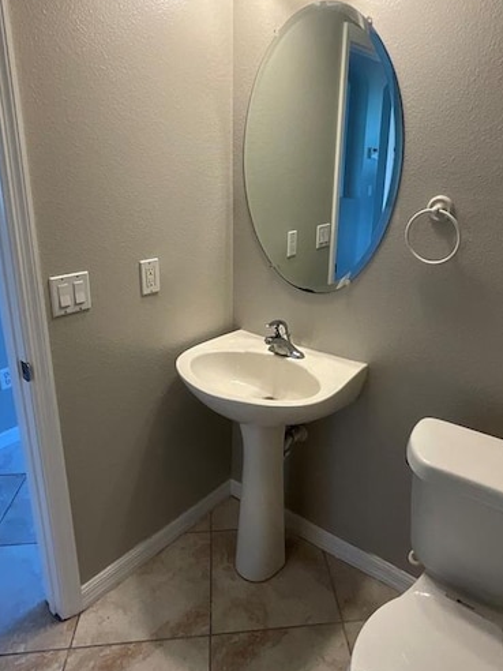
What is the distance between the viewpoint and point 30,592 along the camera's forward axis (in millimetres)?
1718

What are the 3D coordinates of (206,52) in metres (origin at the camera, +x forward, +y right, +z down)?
(1.46, -0.14, -0.91)

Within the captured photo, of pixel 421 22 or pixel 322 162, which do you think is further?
pixel 322 162

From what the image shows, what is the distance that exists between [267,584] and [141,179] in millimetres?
1418

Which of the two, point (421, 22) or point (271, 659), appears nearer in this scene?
point (421, 22)

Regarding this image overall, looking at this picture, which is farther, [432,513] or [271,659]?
[271,659]

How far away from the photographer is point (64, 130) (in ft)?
3.92

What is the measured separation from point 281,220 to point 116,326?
2.14ft

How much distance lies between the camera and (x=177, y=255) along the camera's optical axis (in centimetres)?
158

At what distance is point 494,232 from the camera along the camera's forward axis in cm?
116

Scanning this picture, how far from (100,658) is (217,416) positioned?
838 millimetres

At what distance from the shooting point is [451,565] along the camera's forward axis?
117cm

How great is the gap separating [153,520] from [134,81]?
4.87 ft

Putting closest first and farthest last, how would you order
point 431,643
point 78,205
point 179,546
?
point 431,643 → point 78,205 → point 179,546

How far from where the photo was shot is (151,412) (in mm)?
1680

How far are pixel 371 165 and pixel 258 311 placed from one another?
26.4 inches

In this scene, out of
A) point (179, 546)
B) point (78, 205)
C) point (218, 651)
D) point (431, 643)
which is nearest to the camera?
point (431, 643)

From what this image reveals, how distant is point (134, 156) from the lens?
1.36m

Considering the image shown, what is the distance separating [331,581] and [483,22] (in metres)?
1.76

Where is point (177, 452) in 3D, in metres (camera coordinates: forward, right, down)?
(1.84, -0.27, 0.43)

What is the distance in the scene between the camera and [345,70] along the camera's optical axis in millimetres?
1335

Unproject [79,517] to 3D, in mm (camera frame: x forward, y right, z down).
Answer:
(1557, -530, 556)

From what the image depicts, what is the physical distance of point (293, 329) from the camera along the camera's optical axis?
167cm
